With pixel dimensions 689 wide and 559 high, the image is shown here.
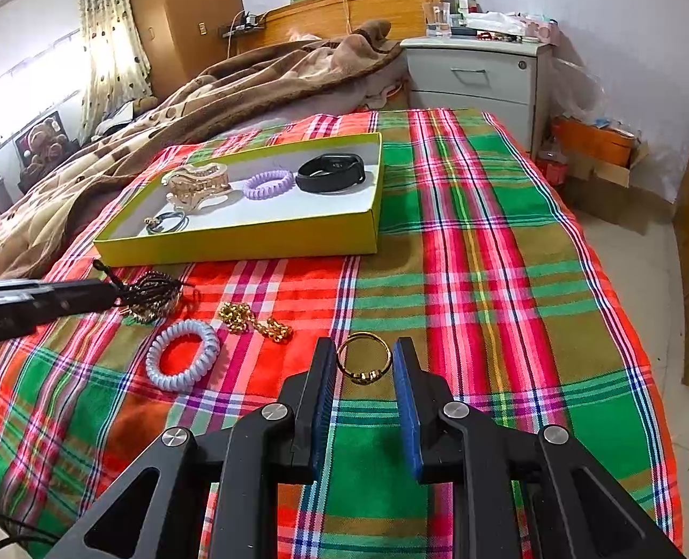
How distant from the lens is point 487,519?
0.043 metres

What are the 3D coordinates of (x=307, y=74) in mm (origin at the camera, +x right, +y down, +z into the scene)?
(-139, -719, 999)

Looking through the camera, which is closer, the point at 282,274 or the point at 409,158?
the point at 282,274

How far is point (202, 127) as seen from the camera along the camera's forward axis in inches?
24.55

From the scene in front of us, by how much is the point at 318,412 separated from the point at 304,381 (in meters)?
0.014

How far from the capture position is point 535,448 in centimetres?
6.2

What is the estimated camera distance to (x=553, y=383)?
13.1 centimetres

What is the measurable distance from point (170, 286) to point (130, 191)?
0.325 meters

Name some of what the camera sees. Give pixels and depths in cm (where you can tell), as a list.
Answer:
- plaid cloth (498, 255): 20.0 cm
- gold chain (256, 321)
- pale blue spiral hair tie (182, 355)
- gold ring (363, 359)

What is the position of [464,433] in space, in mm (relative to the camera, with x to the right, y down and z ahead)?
(28, 37, 68)

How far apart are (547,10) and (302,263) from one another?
4.299 ft

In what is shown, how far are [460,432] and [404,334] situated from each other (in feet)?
0.342

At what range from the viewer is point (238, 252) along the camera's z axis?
0.235 m

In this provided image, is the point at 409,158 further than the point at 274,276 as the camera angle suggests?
Yes

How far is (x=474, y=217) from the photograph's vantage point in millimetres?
233

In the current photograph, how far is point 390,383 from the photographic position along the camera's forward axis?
153 mm

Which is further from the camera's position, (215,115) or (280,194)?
(215,115)

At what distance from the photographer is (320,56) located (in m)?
0.994
